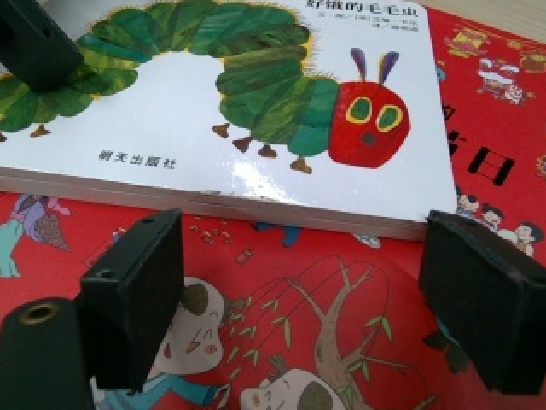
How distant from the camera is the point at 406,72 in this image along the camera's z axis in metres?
0.136

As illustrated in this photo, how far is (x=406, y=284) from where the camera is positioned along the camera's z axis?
0.348 ft

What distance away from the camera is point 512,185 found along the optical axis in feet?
0.415

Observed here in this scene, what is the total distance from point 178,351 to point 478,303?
71mm

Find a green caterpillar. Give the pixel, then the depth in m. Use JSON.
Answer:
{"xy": [261, 105], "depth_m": 0.119}

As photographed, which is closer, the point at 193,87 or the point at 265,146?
the point at 265,146

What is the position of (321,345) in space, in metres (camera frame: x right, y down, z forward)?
(0.013, 0.037, 0.096)

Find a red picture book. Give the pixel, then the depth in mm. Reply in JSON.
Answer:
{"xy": [331, 333], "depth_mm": 98}

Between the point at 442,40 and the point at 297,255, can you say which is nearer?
the point at 297,255

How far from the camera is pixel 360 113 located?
0.117 metres

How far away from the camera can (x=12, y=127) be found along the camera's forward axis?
110 mm

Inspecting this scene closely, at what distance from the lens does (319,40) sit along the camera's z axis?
0.154 m

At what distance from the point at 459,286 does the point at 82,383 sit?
0.224ft

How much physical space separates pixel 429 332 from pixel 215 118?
0.086 m

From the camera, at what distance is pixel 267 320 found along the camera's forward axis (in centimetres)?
10.0

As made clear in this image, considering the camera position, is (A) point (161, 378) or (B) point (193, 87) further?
(B) point (193, 87)

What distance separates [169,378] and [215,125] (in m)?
0.070

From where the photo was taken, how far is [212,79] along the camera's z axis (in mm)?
130

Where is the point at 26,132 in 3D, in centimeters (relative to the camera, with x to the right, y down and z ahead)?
(-7.4, -2.2, 10.9)
